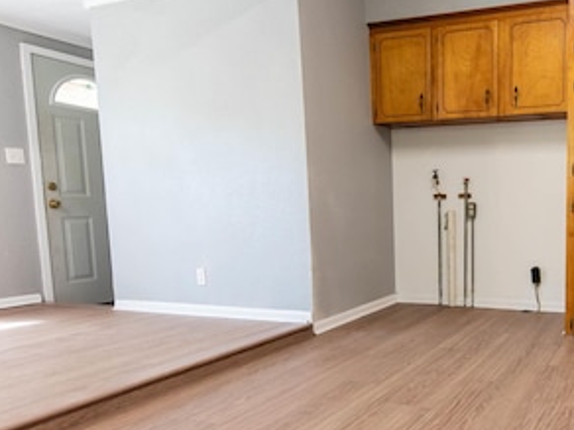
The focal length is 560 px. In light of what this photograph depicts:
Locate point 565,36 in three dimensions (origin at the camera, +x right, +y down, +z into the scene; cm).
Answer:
(194, -124, 375)

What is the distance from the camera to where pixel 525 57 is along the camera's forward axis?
12.8 ft

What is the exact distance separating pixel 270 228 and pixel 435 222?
149 cm

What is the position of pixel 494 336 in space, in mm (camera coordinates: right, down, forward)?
(1369, 805, 3467)

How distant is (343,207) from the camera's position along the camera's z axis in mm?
4210

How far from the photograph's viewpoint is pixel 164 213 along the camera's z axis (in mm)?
4674

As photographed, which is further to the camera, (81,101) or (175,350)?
(81,101)

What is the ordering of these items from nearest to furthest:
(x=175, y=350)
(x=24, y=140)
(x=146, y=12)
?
1. (x=175, y=350)
2. (x=146, y=12)
3. (x=24, y=140)

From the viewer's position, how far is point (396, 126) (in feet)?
15.8

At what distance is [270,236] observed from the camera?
4.08m

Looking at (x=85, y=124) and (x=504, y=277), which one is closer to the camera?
(x=504, y=277)

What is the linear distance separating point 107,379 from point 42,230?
3252 mm

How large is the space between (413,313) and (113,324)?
7.31 ft

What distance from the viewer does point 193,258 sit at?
453 centimetres

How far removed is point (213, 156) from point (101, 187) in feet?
7.80

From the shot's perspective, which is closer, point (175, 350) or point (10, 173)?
point (175, 350)

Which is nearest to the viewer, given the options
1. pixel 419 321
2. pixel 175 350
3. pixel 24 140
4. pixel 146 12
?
pixel 175 350

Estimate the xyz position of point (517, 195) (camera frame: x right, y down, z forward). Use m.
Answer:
(1.87, -0.16, 4.32)

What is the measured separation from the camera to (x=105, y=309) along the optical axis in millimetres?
5076

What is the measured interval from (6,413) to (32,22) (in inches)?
166

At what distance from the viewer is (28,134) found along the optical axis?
5759 mm

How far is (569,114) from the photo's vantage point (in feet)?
11.0

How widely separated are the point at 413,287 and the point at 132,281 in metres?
2.34
